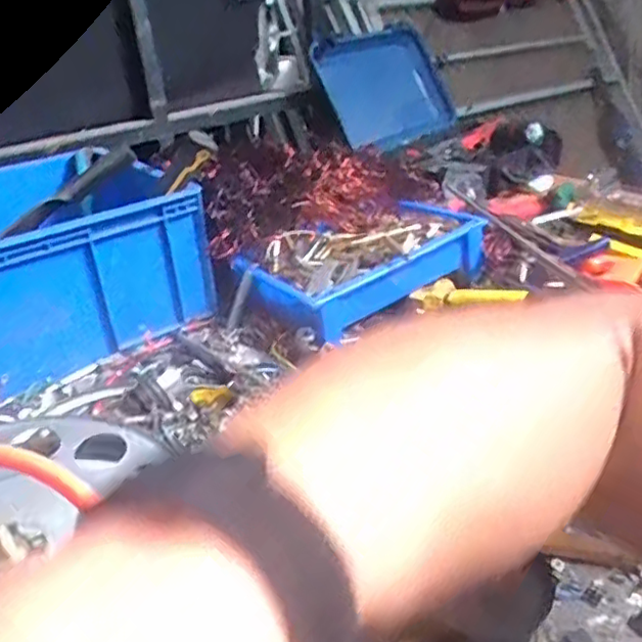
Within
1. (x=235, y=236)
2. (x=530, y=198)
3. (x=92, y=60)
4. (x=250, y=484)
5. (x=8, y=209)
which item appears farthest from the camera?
(x=530, y=198)

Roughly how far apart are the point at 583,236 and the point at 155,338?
2.234 ft

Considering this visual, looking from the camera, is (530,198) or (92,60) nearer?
(92,60)

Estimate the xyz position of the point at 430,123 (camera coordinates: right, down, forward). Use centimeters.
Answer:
(27.0, -48.5, 162.0)

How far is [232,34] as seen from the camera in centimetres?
132.5

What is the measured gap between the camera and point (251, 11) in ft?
4.258

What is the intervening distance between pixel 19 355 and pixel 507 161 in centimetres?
105.9

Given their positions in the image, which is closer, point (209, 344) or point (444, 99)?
point (209, 344)

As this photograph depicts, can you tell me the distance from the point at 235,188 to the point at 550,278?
0.443m

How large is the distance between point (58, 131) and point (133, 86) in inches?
6.07

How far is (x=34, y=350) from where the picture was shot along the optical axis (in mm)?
754

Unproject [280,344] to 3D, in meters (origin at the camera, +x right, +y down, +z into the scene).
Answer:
(-0.050, 0.028, 0.814)

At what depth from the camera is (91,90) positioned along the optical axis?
115.9 centimetres

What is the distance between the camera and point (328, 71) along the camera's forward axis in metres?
1.732

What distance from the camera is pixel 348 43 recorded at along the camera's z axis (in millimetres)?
1622

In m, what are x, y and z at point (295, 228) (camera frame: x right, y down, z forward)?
(-0.036, -0.132, 0.942)

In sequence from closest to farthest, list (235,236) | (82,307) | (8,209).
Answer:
(82,307), (235,236), (8,209)

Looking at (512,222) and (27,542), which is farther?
(512,222)

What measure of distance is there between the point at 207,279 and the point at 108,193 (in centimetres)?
25.2

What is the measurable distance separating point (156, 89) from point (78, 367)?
62.0 centimetres

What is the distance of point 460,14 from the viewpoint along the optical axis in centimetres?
233.2

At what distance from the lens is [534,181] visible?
1.306m

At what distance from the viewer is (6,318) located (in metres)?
0.725
